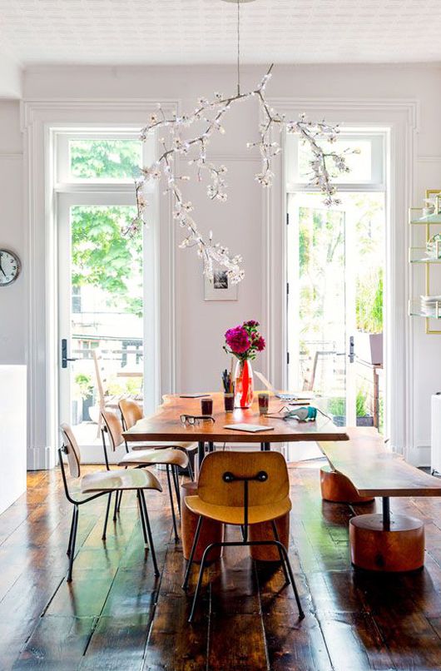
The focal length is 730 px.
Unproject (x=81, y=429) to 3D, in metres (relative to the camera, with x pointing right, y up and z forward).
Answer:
(-1.20, -0.81, 6.32)

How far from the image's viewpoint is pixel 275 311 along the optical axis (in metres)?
6.03

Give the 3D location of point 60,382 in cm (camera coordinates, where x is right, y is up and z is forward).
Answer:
(-137, -40, 627)

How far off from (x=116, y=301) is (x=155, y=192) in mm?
988

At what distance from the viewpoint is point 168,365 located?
6027mm

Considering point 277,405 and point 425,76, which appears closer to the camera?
point 277,405

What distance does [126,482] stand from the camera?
3.66 m

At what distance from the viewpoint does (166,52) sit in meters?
5.66

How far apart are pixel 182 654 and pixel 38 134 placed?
455cm

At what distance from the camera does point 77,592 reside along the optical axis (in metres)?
3.32

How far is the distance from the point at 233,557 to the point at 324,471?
1317mm

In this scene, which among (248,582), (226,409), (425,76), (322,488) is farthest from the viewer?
(425,76)

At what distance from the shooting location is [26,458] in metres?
5.76

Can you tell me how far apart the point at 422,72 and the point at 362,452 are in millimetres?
3462

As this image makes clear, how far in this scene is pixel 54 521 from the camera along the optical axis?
4.50 meters

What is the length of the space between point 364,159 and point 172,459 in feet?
11.1

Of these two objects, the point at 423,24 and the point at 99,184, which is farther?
the point at 99,184

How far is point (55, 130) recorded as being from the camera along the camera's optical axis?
6.08 metres

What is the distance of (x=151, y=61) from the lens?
586 cm

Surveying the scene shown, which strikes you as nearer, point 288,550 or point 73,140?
point 288,550

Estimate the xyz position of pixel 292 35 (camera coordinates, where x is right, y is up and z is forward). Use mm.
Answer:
(523, 2181, 5316)

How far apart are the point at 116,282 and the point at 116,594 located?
3434 millimetres

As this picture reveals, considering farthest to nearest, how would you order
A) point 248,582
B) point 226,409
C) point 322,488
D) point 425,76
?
point 425,76, point 322,488, point 226,409, point 248,582
